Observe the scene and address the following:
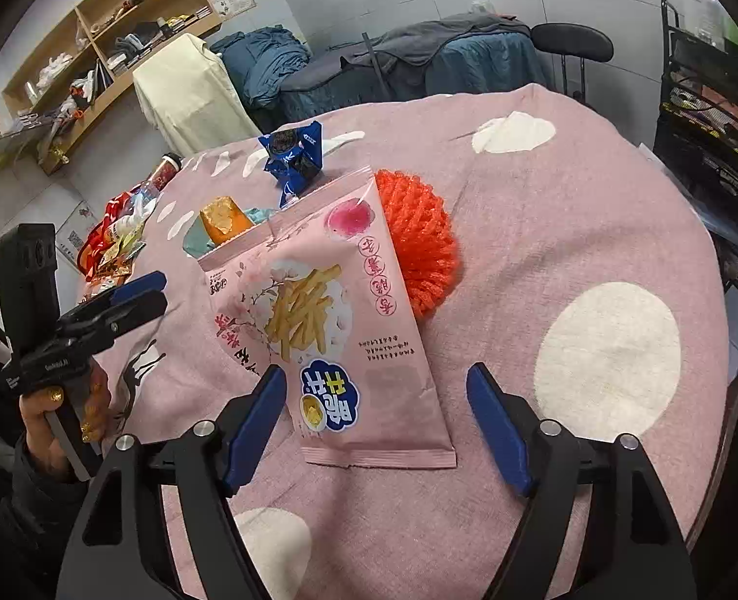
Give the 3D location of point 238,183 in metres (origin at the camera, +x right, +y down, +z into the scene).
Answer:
(-0.201, -0.177, 0.403)

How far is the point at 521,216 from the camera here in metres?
0.137

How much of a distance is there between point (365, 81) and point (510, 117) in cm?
78.5

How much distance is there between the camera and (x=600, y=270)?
104 mm

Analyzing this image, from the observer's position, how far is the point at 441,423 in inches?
4.30

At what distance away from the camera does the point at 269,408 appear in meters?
0.096

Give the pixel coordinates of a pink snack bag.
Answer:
[331,318]

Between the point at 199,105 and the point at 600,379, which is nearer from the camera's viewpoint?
the point at 600,379

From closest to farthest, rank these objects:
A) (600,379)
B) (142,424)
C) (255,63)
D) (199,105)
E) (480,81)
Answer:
(600,379)
(142,424)
(480,81)
(199,105)
(255,63)

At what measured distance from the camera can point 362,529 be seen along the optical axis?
10.2cm

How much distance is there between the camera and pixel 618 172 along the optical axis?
0.406 ft

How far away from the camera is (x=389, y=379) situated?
0.379 ft

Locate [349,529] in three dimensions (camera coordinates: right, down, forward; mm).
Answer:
(-10, 102, 105)

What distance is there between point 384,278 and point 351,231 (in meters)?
0.022

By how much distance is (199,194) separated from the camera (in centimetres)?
50.0

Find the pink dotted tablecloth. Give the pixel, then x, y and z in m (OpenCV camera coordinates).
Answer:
(564, 221), at (0.097, -0.038, 0.122)

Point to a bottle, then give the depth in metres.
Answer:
(164,171), 0.737 metres

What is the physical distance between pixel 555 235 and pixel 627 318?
2.09 inches

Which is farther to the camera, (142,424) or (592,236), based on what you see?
(142,424)

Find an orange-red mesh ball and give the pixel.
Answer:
(423, 240)

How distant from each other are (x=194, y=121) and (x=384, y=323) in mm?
1601
